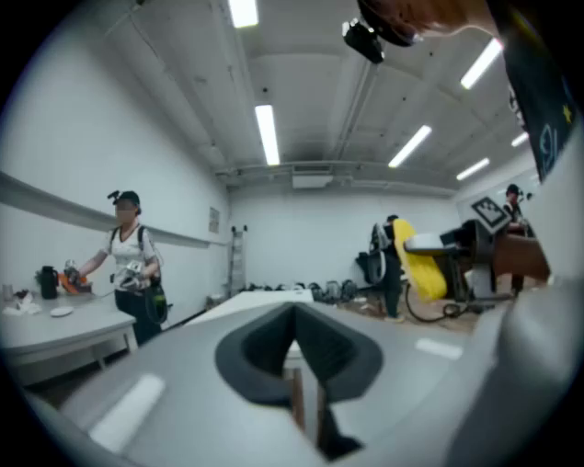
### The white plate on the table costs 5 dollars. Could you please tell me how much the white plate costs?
The white plate costs 5 dollars.

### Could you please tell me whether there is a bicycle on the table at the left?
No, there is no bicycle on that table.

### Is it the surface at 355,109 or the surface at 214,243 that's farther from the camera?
the surface at 214,243

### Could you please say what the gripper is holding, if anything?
Nothing clearly visible

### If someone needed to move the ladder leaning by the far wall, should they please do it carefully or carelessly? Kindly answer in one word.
Carefully

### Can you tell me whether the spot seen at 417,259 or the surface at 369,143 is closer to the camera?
the spot seen at 417,259

